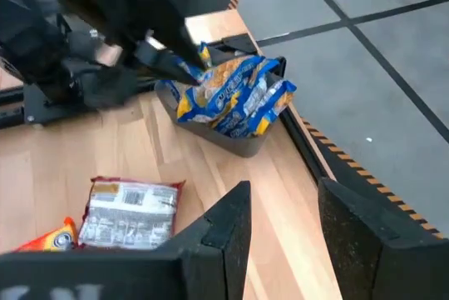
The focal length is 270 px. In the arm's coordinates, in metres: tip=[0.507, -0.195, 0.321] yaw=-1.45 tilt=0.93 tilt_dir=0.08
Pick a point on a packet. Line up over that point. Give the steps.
Packet: pixel (132, 207)
Going straight down, the gripper lands at: (250, 287)
Gap right in the picture ≈ -0.174 m
Gap up in the picture ≈ 0.098 m
Picture right, in the arm's axes = (cos(yaw), sin(yaw)) = (cos(-1.45), sin(-1.45)) = (0.121, -0.993)
Picture up, in the arm's axes = (-sin(yaw), cos(yaw)) = (0.993, 0.121)
Move = gap right * picture right + gap up * picture up = -0.174 * (0.121, -0.993) + 0.098 * (0.993, 0.121) = (0.076, 0.185) m
Goal = tip + move = (0.507, -0.195) + (0.076, 0.185) = (0.583, -0.010) m
Length of the move = sqrt(0.076^2 + 0.185^2) = 0.200 m
Lined up before moving (within 0.02 m)? 0.200 >= 0.02, so no
